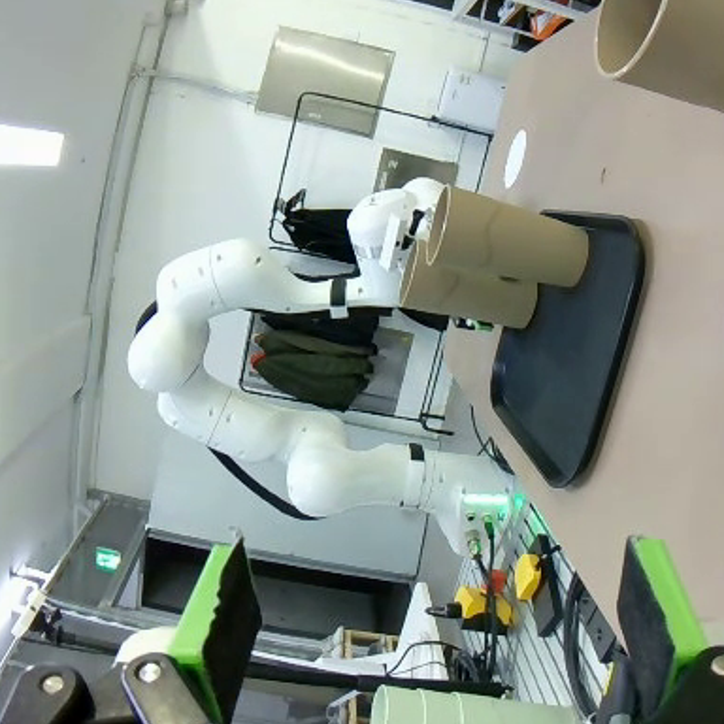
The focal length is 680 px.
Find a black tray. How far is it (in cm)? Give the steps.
Pixel: (557, 366)
Endpoints: (529, 455), (604, 215)
Size in the image = √((604 - 529)² + (455 - 215)²) = 251 px
True size ≈ 26.5 cm
Distance from the camera = focal length × true size / size in the image = 680 × 26.5 / 251 = 71.8 cm
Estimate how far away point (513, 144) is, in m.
1.092
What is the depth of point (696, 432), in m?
0.450
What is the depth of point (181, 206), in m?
4.147
